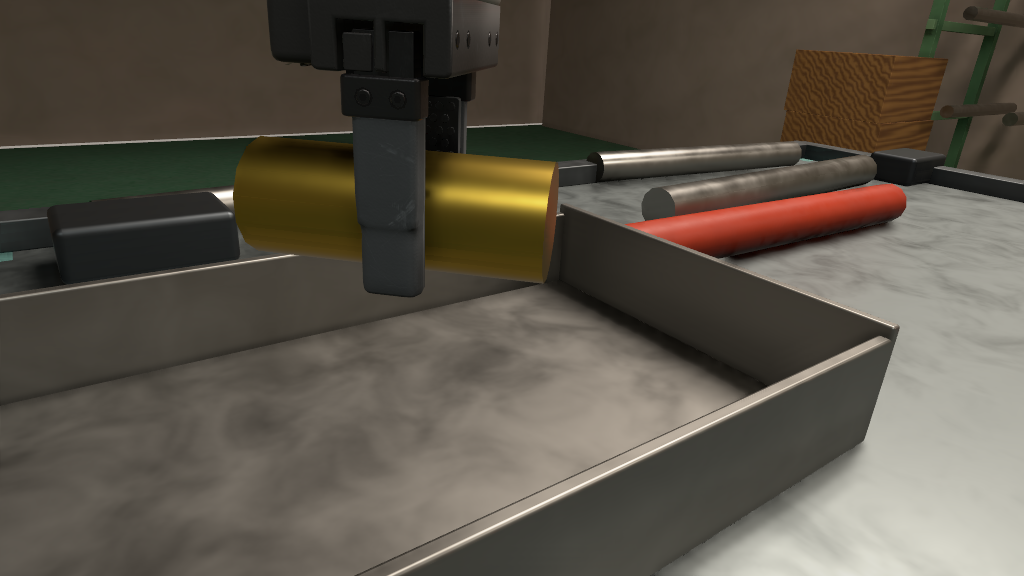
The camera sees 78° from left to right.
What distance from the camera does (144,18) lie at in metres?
5.331

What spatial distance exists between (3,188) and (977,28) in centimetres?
602.2

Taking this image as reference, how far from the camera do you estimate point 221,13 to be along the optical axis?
18.531 feet

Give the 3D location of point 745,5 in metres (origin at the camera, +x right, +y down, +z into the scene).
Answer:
(2.000, -2.419, 5.455)

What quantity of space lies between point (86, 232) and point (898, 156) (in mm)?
1199

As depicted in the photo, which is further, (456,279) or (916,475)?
(456,279)

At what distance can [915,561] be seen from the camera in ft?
0.965

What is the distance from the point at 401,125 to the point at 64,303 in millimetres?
290

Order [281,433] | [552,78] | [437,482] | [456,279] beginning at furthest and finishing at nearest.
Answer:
[552,78]
[456,279]
[281,433]
[437,482]

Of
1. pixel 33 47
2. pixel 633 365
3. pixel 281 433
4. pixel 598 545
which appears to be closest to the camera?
pixel 598 545

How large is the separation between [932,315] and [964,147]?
475.7 centimetres

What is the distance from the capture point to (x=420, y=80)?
168mm

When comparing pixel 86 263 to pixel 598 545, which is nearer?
pixel 598 545

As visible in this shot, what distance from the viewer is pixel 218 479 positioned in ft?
1.007

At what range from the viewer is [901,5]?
14.783 ft

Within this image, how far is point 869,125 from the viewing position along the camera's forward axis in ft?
11.273

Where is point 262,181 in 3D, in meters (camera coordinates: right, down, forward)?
(-0.079, -0.034, 0.201)

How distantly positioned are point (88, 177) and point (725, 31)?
203.92 inches

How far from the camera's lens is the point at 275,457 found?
0.325 metres

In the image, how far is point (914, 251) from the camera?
2.477 feet

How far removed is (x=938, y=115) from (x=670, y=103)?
2702 mm

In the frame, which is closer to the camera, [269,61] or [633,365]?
[633,365]

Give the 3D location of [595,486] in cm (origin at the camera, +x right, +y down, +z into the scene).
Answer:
(3.0, 7.1, 22.7)
